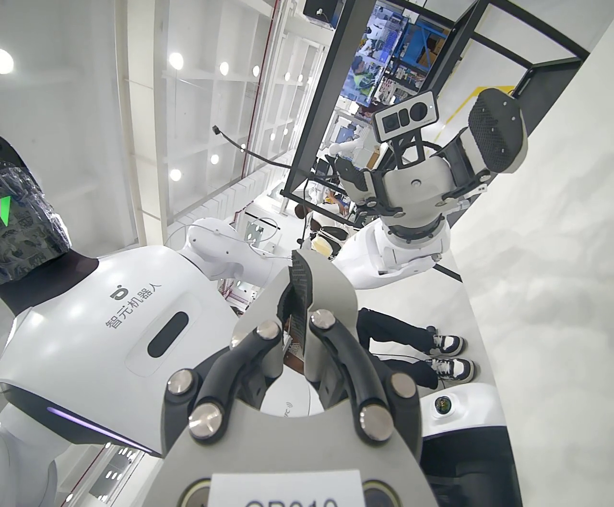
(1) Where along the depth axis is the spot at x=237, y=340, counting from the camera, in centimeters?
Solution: 8.1 cm, roughly.
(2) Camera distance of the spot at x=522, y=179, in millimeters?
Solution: Roughly 345 mm from the viewpoint.
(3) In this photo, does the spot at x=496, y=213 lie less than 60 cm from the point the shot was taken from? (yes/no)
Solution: yes
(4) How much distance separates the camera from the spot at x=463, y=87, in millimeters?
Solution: I'd say 2436 mm.
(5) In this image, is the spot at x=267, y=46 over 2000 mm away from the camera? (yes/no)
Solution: yes
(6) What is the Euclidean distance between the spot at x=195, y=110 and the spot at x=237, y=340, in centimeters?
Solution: About 419.1 cm, straight-line.
